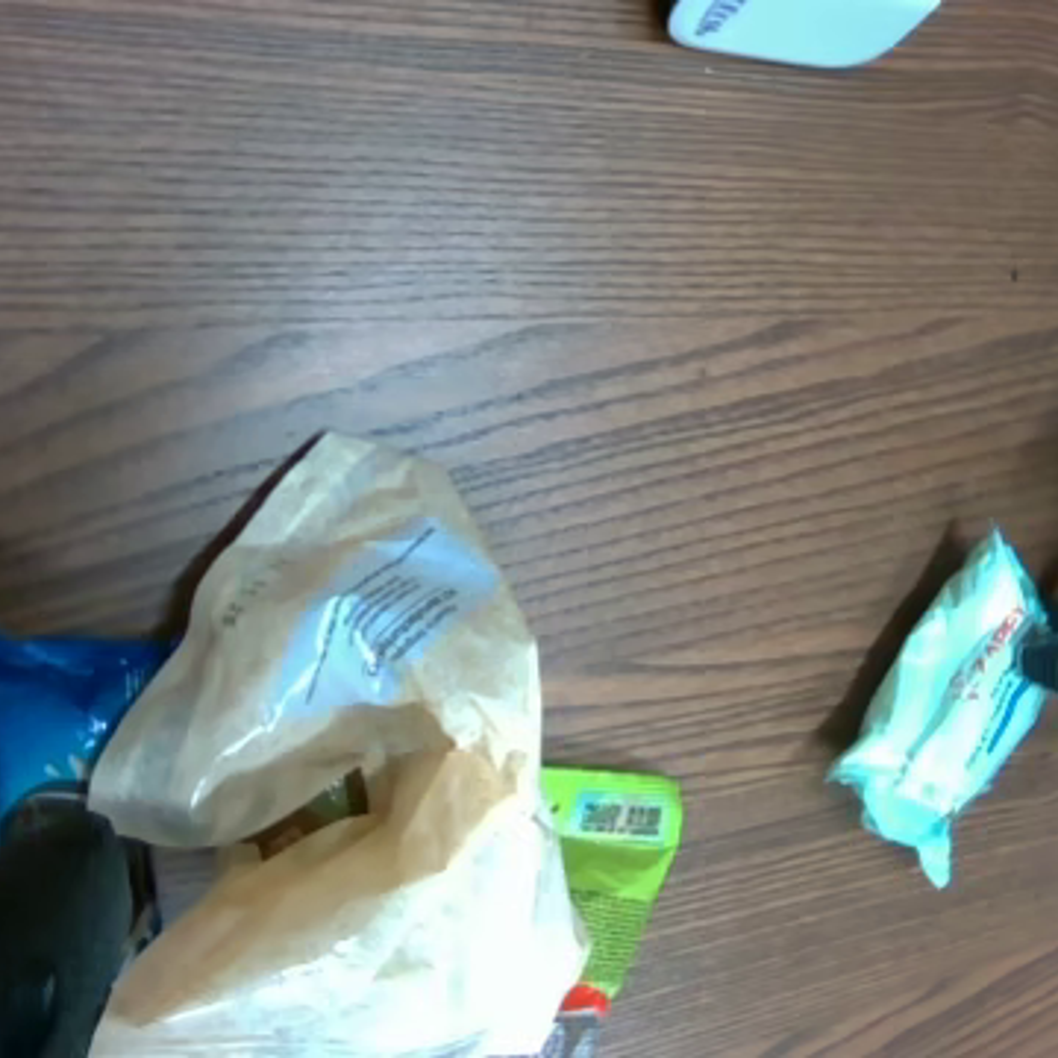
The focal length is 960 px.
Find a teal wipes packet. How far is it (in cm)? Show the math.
Position in the image: (953, 709)
Opposite edges: (884, 836), (1028, 580)
Size in the image = √((1028 - 884)² + (836 - 580)²) = 294 px
Real size ≈ 11.7 cm
Depth = focal length × real size / size in the image = 960 × 11.7 / 294 = 38.2 cm
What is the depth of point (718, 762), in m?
0.36
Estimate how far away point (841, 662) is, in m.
0.38
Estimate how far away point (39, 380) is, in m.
0.27
